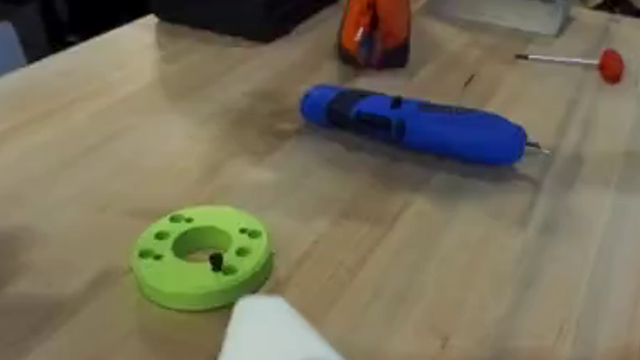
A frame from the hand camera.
From the camera's viewpoint, is the surface at 135,36 closer in than the surface at 168,132? (yes/no)
=> No.
Work out how far the surface at 254,29 is from the camera's viewpoint. Measure in centimetres.
=> Approx. 75.3 centimetres.
Report the depth value at the surface at 553,212. Measure in centimetres.
=> Approx. 47.4 centimetres.
In this image, which is closer: the surface at 225,225 or the surface at 286,114?
=> The surface at 225,225.
Next, the distance between the surface at 286,114 and the surface at 254,29. Measure in centimetres.
=> Approx. 18.3 centimetres.
what depth is the surface at 551,41 at
Measure in centimetres.
=> Approx. 78.4 centimetres.
need distance the surface at 553,212 to the surface at 225,225
Measure in centimetres.
=> Approx. 25.4 centimetres.
